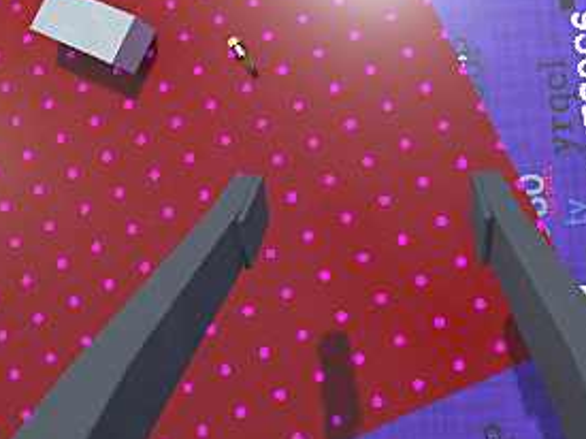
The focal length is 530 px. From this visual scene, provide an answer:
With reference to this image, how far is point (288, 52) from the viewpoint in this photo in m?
0.271

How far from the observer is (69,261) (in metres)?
0.308

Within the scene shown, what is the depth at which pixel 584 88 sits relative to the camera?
0.224 m

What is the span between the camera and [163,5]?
0.963 ft

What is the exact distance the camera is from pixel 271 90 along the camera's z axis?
27.4 cm

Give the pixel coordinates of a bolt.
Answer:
(239,50)

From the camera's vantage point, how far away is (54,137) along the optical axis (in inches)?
12.29

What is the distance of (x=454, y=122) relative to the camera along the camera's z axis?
244 mm

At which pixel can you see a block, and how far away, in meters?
[94, 28], 0.283 meters
